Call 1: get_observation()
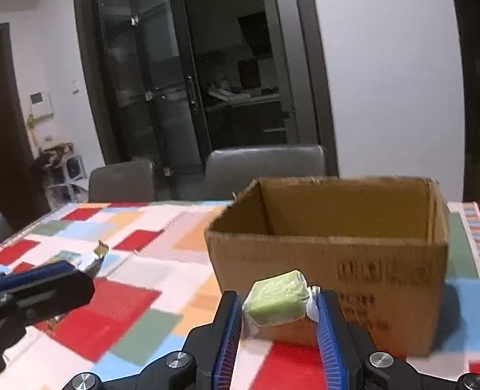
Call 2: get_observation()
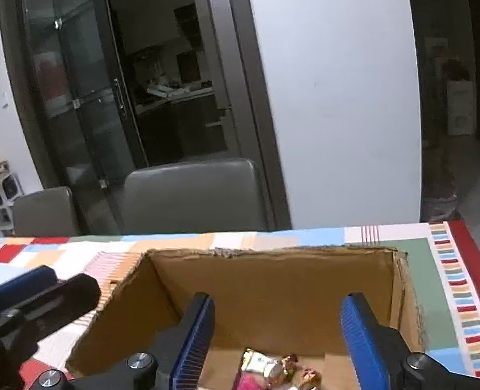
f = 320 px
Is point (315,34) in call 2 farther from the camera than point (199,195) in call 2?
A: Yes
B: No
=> A
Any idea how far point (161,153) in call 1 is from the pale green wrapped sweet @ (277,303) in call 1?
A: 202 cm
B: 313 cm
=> A
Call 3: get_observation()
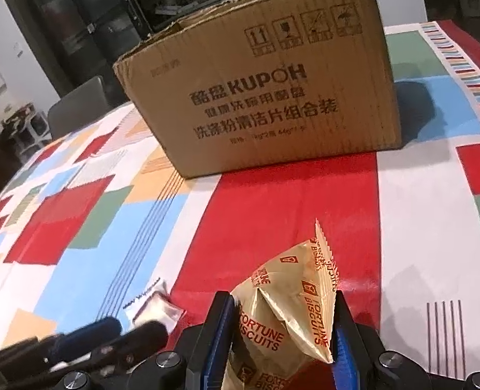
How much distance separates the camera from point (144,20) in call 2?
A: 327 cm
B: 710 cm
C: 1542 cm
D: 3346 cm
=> A
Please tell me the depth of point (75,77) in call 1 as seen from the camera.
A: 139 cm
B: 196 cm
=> B
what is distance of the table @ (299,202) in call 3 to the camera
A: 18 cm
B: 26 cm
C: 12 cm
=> B
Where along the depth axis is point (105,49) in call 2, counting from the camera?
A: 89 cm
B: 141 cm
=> B
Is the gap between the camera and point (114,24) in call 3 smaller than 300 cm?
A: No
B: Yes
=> B
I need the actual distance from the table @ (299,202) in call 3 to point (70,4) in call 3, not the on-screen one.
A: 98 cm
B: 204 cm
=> B
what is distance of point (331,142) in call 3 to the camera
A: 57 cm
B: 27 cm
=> B
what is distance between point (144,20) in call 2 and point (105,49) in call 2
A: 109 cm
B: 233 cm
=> B
